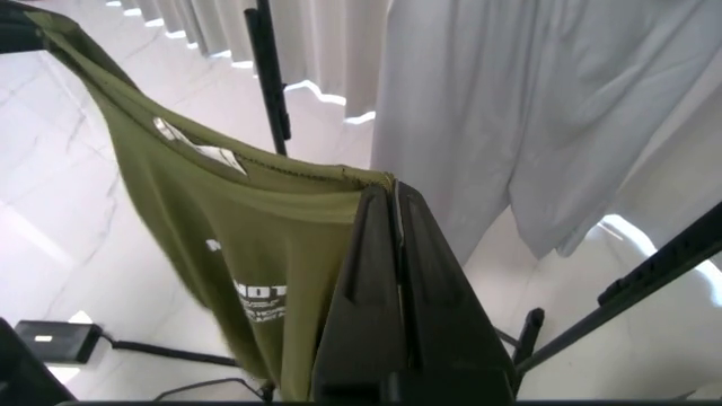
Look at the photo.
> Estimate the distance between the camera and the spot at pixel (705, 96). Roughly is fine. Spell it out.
eighty-four centimetres
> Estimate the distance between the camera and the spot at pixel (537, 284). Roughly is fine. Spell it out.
one hundred eleven centimetres
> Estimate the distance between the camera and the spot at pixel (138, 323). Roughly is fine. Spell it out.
one hundred two centimetres
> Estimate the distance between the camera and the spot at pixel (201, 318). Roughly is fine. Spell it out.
one hundred four centimetres
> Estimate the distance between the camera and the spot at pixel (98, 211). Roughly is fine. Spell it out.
one hundred twenty-six centimetres
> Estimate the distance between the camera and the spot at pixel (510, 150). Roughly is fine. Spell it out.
forty-eight centimetres
